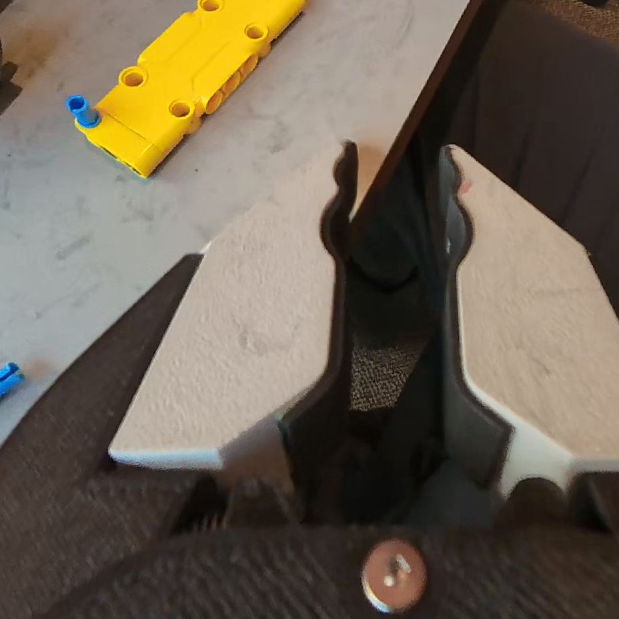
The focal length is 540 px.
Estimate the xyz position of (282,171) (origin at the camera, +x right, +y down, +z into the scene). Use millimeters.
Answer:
(-7, -39, 150)

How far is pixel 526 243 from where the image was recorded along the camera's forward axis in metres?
0.091

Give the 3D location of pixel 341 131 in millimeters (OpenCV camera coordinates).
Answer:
(10, -52, 151)

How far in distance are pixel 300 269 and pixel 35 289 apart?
84mm

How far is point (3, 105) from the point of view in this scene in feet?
0.514

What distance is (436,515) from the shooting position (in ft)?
0.783

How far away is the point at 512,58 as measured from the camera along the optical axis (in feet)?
0.849

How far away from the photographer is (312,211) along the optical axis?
0.341 ft

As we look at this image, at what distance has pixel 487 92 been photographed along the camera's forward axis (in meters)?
0.257

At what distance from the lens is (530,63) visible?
25.7cm

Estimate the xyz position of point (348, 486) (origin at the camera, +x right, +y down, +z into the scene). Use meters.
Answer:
(0.023, 0.085, 0.295)

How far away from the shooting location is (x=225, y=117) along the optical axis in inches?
6.04

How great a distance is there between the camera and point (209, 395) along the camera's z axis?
0.254 feet
